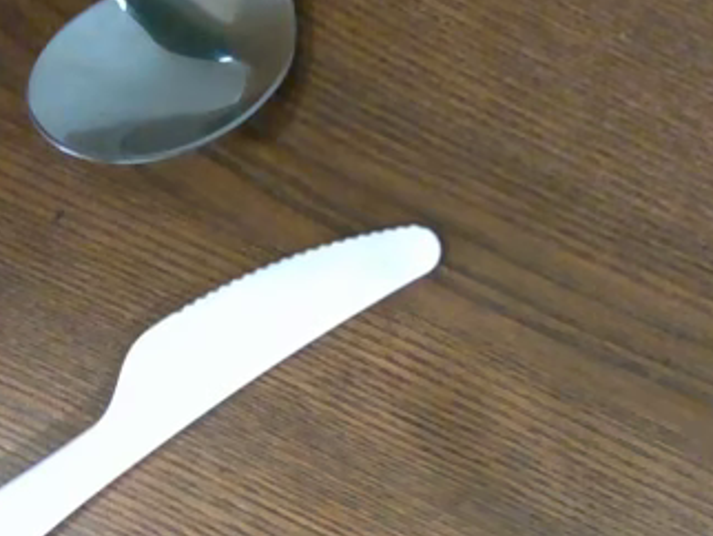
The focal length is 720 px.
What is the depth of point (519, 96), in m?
0.164
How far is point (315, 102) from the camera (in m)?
0.164
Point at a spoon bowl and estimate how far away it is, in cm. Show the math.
Pixel: (162, 71)
Edges: (36, 62), (291, 62)
Size in the image = 291 - 36 = 255 px
Actual size ~ 5.7 cm
Depth = focal length * actual size / size in the image = 720 * 5.7 / 255 = 16.1 cm
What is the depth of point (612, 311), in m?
0.162
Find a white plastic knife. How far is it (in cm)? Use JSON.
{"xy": [118, 437], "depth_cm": 15.9}
